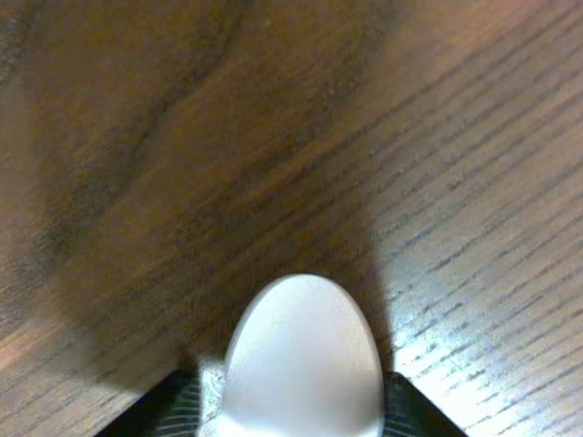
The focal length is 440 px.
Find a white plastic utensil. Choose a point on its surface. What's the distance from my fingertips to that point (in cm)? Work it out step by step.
Where the fingertips would meet: pixel (285, 405), depth ≈ 9.5 cm
White plastic utensil: pixel (300, 414), depth ≈ 8.8 cm
Ahead = object depth - fingertip depth = 8.8 - 9.5 = -0.7 cm
Right of the fingertips ≈ 0.3 cm
Down from the fingertips ≈ 0.0 cm
Straight-line distance = √(ahead² + right² + down²) = √((-0.7)² + 0.3² + 0.0²) = 0.8 cm
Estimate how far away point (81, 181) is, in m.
0.082
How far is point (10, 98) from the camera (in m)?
0.078
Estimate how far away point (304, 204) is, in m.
0.084
